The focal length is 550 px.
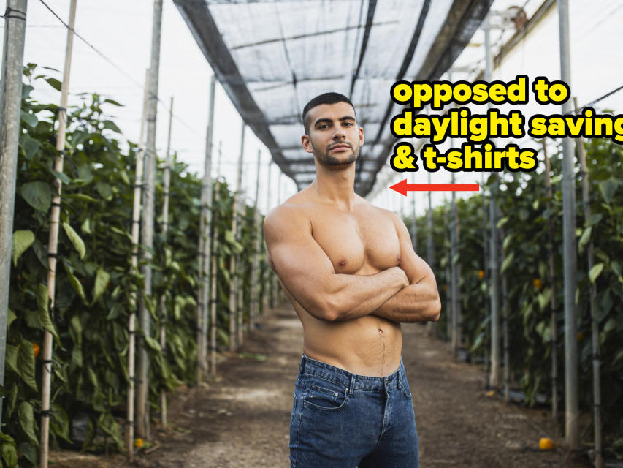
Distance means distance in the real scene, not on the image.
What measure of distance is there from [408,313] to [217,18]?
3.25m

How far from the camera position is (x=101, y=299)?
3.13 metres

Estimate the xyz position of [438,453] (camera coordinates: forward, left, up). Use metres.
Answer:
(3.91, -0.91, -1.57)

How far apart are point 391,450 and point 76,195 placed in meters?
1.77

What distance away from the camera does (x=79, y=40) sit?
9.42ft

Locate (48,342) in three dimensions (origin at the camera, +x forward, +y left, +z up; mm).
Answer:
(2526, 1198, -494)

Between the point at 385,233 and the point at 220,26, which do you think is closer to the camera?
the point at 385,233

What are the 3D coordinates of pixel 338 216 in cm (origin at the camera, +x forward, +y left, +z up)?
(180, -9, 6)

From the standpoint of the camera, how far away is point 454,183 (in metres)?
7.29

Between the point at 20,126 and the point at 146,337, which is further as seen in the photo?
the point at 146,337

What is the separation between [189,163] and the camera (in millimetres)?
5417

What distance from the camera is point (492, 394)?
546cm

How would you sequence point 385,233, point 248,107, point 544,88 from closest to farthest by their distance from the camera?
point 385,233, point 544,88, point 248,107

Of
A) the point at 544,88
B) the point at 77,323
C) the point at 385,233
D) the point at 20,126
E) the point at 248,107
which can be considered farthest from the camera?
the point at 248,107

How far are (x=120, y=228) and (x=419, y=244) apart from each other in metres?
8.60

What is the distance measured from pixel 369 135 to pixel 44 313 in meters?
6.36

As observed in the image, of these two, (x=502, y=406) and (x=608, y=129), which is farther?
(x=502, y=406)

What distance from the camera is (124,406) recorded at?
4281mm

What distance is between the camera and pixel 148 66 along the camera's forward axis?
388 centimetres

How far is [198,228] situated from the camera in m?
5.53

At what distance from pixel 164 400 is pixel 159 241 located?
3.95 feet

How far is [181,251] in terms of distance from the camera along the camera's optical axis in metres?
5.24

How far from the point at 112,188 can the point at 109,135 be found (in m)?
0.31
